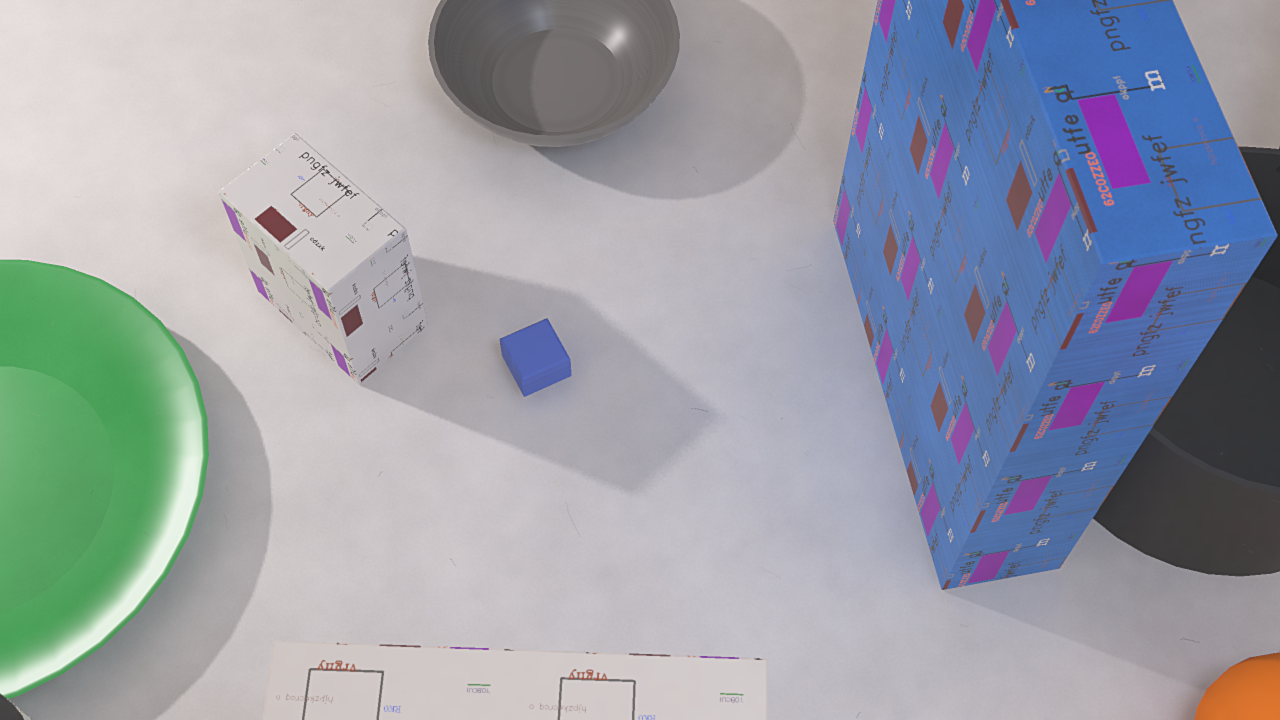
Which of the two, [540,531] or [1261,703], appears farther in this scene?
[540,531]

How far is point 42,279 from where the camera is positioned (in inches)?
30.33

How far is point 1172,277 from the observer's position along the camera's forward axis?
1.614 ft

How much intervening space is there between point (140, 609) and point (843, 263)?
0.37 meters

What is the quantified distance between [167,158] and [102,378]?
5.21 inches

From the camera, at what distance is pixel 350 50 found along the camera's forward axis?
2.832 ft

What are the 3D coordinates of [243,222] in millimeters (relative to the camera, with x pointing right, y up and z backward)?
(-177, 61, -719)

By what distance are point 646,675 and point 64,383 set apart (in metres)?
0.40

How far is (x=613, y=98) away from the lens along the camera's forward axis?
0.84 metres

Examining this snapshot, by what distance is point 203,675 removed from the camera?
701 millimetres

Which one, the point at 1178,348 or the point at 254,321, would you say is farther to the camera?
the point at 254,321

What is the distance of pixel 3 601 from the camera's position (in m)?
0.71

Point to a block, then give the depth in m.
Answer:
(535, 357), 0.754 m

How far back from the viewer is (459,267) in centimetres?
80.0

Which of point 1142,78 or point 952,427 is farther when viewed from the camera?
point 952,427

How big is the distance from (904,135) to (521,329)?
0.683 ft

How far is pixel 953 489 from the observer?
674 millimetres

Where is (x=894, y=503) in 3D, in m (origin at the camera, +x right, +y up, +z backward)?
(0.117, -0.066, -0.741)
